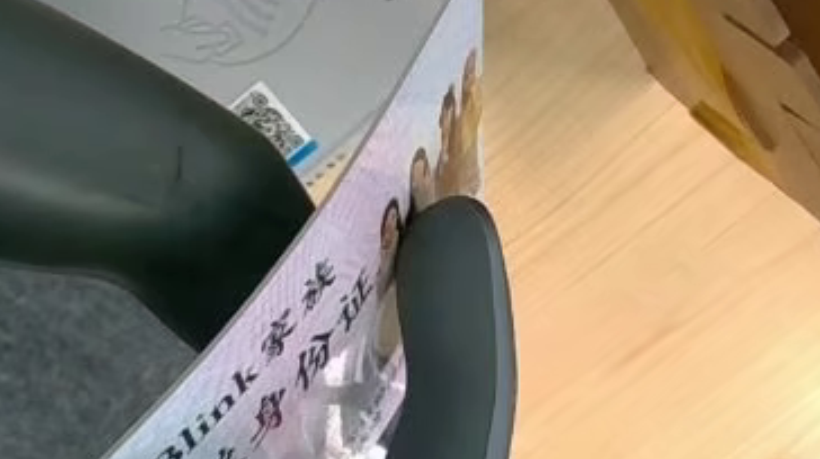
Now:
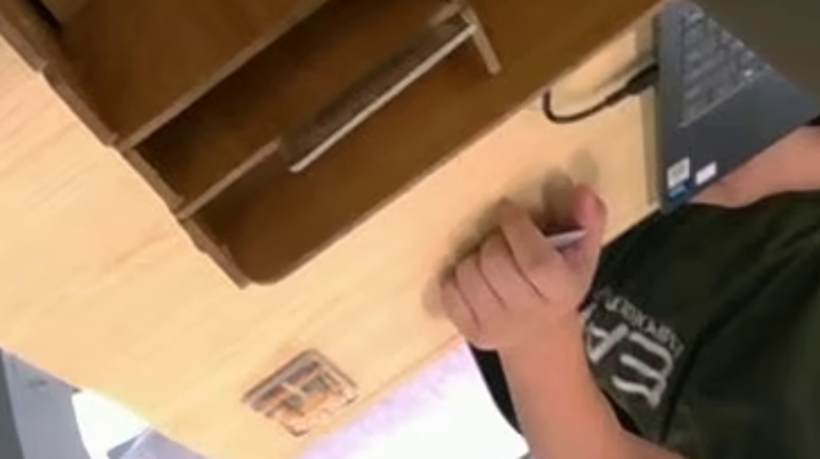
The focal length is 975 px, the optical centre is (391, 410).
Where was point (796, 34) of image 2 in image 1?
out of view
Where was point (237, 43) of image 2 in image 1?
out of view
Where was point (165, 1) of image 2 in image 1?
out of view
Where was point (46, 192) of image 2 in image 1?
[577, 276]
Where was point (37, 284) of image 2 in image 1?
[545, 386]
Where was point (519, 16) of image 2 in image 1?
out of view
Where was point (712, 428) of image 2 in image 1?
out of view
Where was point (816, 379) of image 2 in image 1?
out of view
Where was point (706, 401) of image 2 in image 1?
out of view
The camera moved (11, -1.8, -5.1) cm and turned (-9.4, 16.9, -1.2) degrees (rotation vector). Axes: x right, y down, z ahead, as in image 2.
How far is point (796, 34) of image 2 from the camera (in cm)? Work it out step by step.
Match in image 1: out of view, so can't triangulate
Depth by eye ≈ 41.7 cm
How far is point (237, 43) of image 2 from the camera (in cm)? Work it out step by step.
Match in image 1: out of view, so can't triangulate
Depth by eye ≈ 25.5 cm
